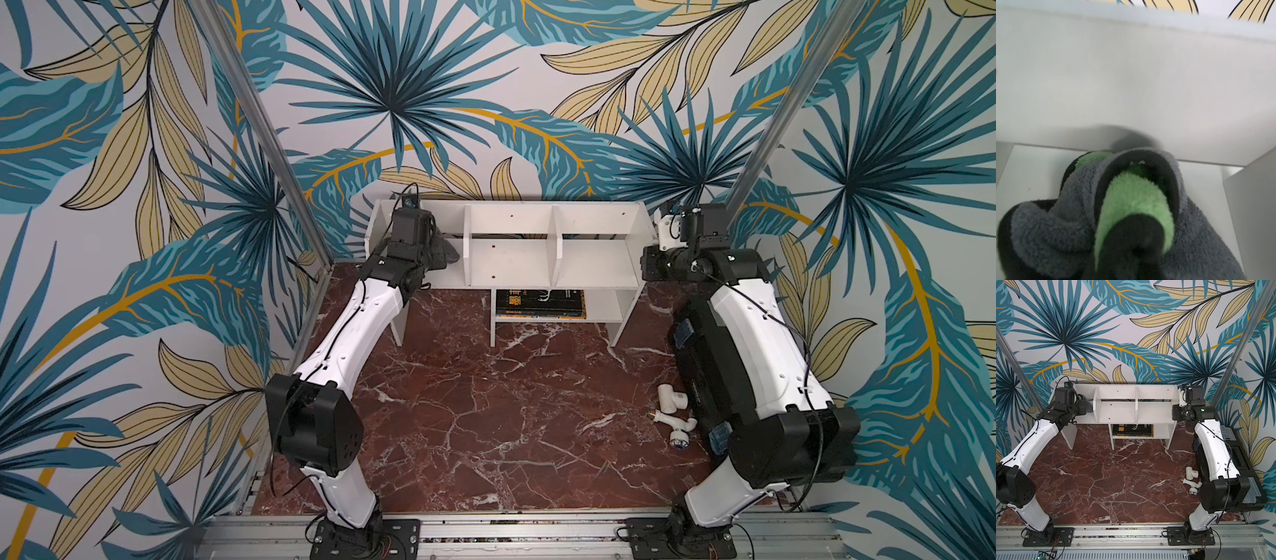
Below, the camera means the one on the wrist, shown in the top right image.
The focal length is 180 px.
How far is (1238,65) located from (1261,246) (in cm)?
11.3

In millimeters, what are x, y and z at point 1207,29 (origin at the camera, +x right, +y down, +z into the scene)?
(21, -32, 55)

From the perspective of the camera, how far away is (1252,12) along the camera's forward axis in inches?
10.42

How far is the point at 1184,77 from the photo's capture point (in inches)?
2.74

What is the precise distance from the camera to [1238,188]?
0.472 ft

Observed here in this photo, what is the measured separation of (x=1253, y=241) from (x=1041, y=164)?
0.529ft

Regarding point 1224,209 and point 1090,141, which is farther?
point 1224,209

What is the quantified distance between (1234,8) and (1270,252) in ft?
0.931

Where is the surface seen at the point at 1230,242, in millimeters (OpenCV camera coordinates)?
(68, 70, 140)

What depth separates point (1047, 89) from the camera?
0.245ft

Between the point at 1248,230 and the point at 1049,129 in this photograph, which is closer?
the point at 1049,129

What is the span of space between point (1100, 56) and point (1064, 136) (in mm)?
61

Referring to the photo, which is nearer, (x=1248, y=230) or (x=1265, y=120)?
(x=1265, y=120)

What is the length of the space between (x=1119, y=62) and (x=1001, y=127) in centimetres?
8.5

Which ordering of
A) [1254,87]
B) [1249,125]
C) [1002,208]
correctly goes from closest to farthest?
[1254,87], [1249,125], [1002,208]

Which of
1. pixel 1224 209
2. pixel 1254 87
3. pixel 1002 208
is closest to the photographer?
pixel 1254 87

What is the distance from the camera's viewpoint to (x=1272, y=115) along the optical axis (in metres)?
0.088

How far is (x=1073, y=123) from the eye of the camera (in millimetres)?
96

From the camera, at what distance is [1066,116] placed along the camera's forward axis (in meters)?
0.091

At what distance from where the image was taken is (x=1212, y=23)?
5.7 cm

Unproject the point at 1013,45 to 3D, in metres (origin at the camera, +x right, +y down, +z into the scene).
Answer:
(-0.043, -0.031, 0.058)

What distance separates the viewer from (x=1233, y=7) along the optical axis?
0.257 metres
